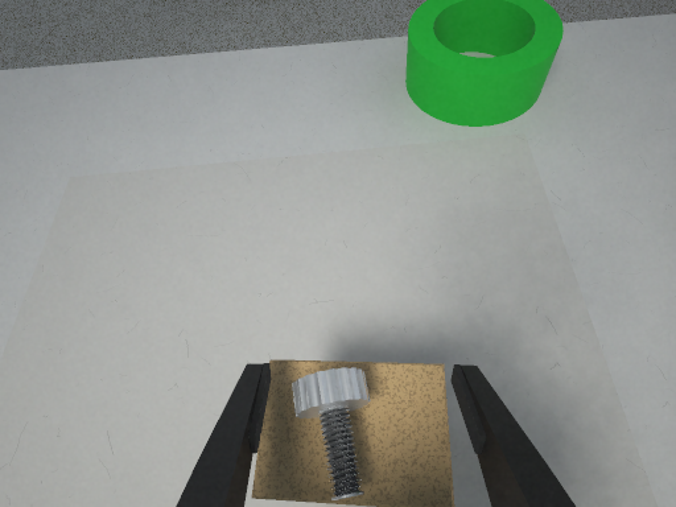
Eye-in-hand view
the depth at the box at (x=382, y=433) (centimeters)? Number only.
Answer:
13.5
the depth at pixel (x=522, y=85) (centimeters)? Number only.
Answer:
30.0
the depth at pixel (x=365, y=462) (centimeters)? Number only.
Answer:
13.2
the depth at the bolt at (x=333, y=408) (centimeters)? Number only.
Answer:
12.5
the depth at pixel (x=201, y=151) (centimeters)? Number only.
Answer:
34.7
the depth at pixel (x=8, y=66) (centimeters)? Number only.
Answer:
212.8
